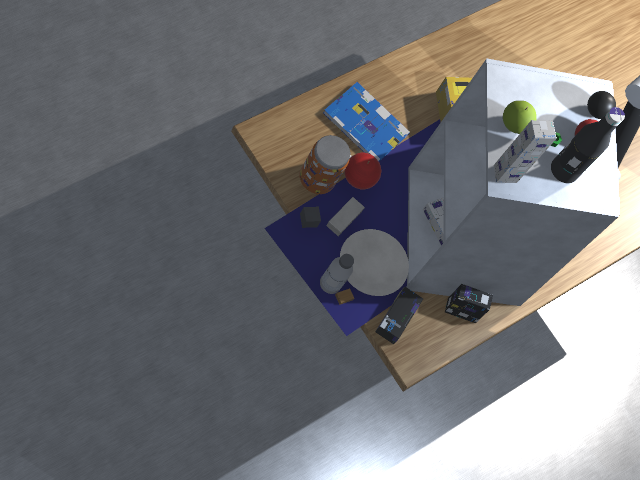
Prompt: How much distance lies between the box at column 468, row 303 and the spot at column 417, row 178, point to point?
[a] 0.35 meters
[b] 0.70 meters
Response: [a] 0.35 meters

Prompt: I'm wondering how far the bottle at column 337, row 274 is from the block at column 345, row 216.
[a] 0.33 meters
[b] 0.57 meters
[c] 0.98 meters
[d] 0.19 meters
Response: [d] 0.19 meters

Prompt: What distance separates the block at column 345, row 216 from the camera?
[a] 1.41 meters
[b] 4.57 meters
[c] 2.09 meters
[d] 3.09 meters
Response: [d] 3.09 meters

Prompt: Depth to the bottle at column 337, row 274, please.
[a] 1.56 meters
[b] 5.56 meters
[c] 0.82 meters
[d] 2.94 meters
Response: [d] 2.94 meters

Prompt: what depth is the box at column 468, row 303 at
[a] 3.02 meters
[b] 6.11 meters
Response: [a] 3.02 meters

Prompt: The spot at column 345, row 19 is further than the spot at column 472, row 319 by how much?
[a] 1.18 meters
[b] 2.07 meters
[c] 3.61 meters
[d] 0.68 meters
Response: [a] 1.18 meters

